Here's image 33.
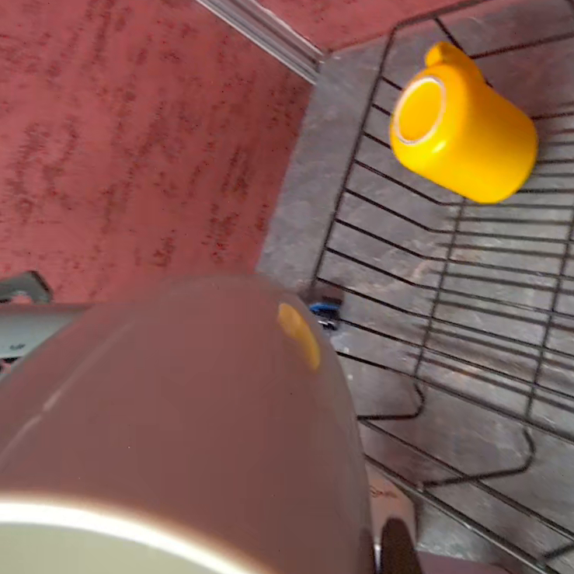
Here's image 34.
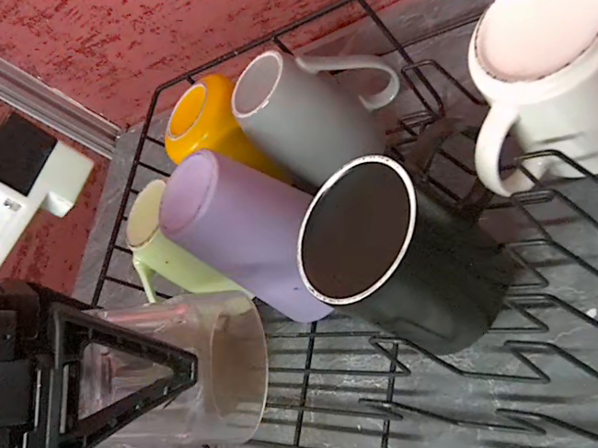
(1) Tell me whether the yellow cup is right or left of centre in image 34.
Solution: left
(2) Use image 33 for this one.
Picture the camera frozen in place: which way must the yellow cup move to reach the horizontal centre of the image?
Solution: left
